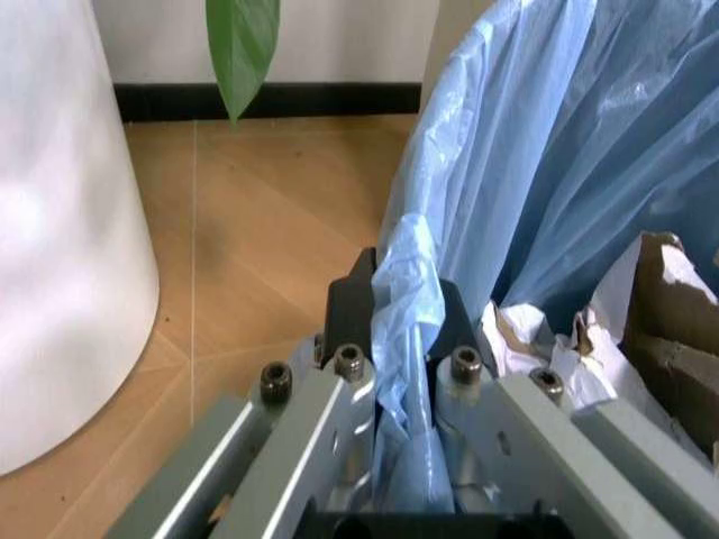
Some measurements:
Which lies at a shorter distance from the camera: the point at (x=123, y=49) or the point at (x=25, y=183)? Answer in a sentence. Measured from the camera, the closer of the point at (x=123, y=49) and the point at (x=25, y=183) is the point at (x=25, y=183).
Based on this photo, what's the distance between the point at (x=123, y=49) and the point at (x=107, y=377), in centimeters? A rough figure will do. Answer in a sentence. A straight line from the point at (x=123, y=49) to the point at (x=107, y=377) would be 48 cm long.
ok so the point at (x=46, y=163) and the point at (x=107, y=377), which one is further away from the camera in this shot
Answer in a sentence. Between the point at (x=46, y=163) and the point at (x=107, y=377), the more distant from the lens is the point at (x=107, y=377).
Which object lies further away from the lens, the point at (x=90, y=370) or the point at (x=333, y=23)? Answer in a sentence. Between the point at (x=90, y=370) and the point at (x=333, y=23), the object deeper in the scene is the point at (x=333, y=23).
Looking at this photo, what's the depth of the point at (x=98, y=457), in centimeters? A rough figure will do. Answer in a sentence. The range from the camera to the point at (x=98, y=457) is 41 cm.
